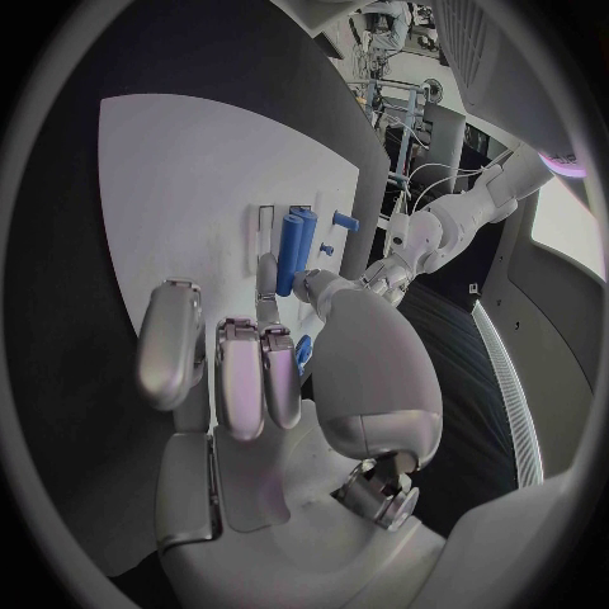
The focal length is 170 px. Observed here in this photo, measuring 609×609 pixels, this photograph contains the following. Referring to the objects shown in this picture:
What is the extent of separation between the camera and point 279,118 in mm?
128

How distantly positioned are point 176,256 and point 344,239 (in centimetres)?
33.2

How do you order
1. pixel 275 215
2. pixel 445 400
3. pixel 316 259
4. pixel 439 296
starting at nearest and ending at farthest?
pixel 275 215 → pixel 316 259 → pixel 445 400 → pixel 439 296

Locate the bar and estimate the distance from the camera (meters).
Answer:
(303, 352), 0.352 meters

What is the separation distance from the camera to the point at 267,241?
16.1 centimetres

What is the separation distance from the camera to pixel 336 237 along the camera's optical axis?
31.4 cm

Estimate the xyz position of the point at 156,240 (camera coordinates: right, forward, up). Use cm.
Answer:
(-9.5, 8.6, 3.4)

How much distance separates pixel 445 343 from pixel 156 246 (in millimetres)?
2146

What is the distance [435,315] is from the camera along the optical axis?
1.792 m

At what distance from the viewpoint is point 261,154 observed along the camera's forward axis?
0.425 feet

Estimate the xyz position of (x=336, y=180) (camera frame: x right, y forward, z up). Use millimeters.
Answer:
(59, 249, 163)

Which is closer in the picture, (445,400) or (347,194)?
(347,194)

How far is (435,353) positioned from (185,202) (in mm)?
1856

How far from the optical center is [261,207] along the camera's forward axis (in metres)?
0.139

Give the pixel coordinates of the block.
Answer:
[294, 251]

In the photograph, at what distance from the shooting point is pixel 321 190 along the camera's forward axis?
22.4 cm

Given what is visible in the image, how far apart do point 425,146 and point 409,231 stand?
1.333 metres

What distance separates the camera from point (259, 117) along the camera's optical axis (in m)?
0.111

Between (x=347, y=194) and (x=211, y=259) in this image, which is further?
(x=347, y=194)
